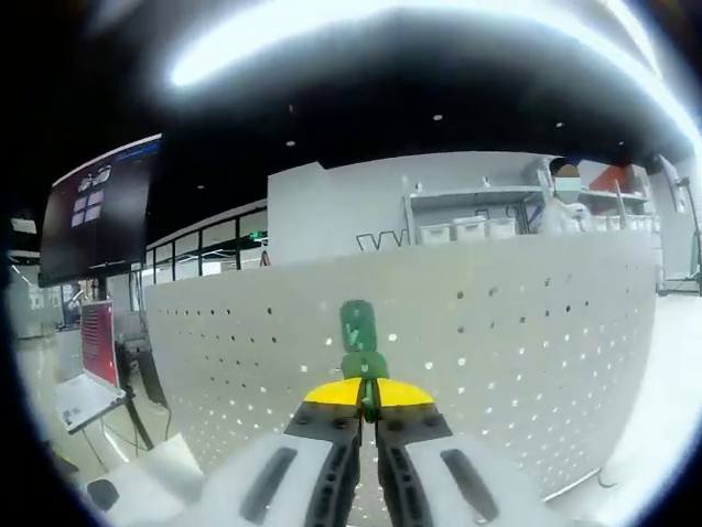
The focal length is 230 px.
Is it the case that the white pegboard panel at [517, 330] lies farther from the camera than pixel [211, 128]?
Nope

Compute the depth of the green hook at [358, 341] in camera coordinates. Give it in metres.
0.17 meters

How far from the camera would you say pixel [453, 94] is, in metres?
1.63 meters

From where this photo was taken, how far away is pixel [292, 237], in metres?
2.77 meters

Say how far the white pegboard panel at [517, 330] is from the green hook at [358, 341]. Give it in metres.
0.12 meters

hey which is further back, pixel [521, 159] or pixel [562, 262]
Pixel [521, 159]

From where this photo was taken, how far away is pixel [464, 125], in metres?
2.08 meters

